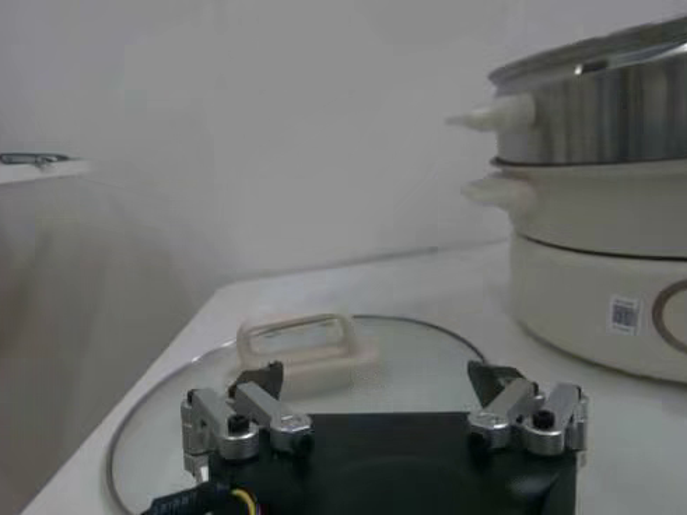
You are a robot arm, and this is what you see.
Seen from the camera, the steamer at (656,265) lies at a depth of 26 centimeters.
Seen from the camera, point (529,224) lies at a depth of 34 centimeters.
Seen from the camera, point (32,438) lies at a depth of 83 centimeters.
Seen from the camera, point (358,105) lies at a depth of 66 centimeters.
Seen from the camera, point (442,126) lies at a depth of 66 centimeters.
